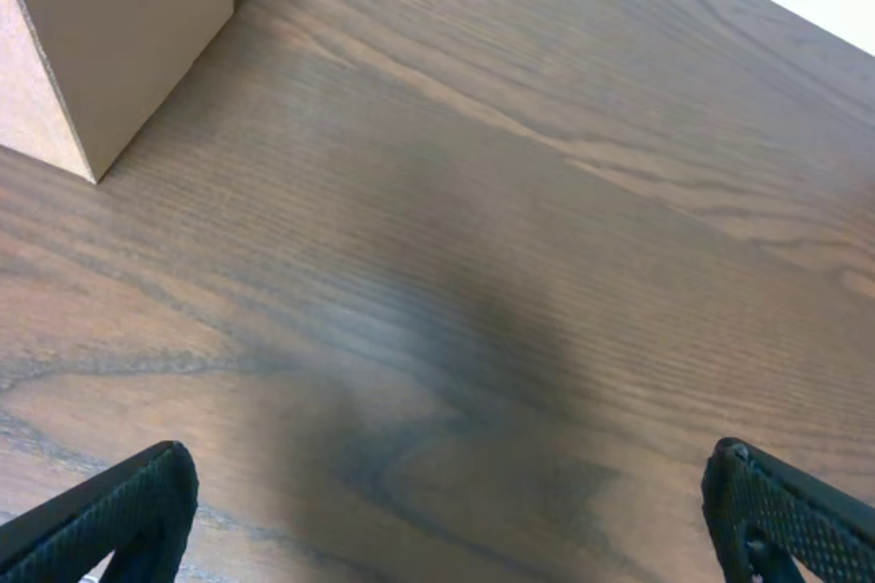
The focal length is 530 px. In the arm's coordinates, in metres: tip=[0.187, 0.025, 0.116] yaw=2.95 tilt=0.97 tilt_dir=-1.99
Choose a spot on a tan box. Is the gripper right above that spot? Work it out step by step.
Tan box: pixel (57, 70)
Spot straight below the gripper: (337, 532)
Gap right in the image ≈ -0.121 m
Gap up in the image ≈ 0.135 m
Image right, in the arm's axes = (cos(yaw), sin(yaw)) = (cos(2.95), sin(2.95)) = (-0.982, 0.190)
Image up, in the arm's axes = (-sin(yaw), cos(yaw)) = (-0.190, -0.982)
Move = gap right × image right + gap up × image up = -0.121 × (-0.982, 0.190) + 0.135 × (-0.190, -0.982) = (0.093, -0.156) m
Target = tip + move = (0.187, 0.025) + (0.093, -0.156) = (0.280, -0.131) m
Length of the move = √(0.093² + (-0.156)²) = 0.182 m
Lined up (within 0.02 m)? 0.182 ≥ 0.02, so no
